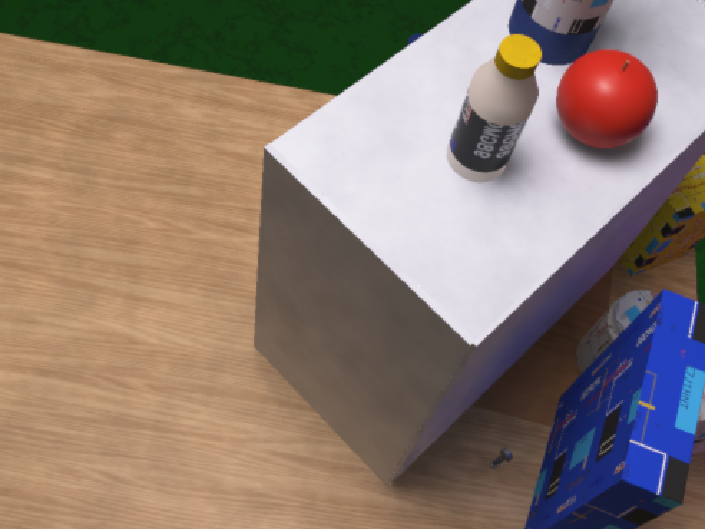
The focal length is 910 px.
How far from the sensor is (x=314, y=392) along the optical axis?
1022 millimetres

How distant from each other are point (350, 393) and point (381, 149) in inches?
11.86

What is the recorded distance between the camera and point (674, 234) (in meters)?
1.108

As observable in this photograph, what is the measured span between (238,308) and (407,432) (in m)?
0.325

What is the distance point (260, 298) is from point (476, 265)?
0.334 m

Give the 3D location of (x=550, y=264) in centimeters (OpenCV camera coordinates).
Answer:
(15.4, 0.0, 70.2)

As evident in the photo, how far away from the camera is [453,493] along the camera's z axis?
3.416ft

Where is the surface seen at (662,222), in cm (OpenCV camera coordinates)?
(37.6, -5.0, 109.8)

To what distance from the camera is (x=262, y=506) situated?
3.314 ft

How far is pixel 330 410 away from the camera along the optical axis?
3.348 ft

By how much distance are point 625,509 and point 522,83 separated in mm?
402

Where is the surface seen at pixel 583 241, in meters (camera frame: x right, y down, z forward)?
(0.183, -0.018, 0.715)

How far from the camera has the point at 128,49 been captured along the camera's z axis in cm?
241.6

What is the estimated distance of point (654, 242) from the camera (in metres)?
1.127

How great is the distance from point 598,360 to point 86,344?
0.586 m

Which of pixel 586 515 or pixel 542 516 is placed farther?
pixel 542 516

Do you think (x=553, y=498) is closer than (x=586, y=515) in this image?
No

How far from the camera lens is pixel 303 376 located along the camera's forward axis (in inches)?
40.09

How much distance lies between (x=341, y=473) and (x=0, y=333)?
1.413 ft

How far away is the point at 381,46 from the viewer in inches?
99.27
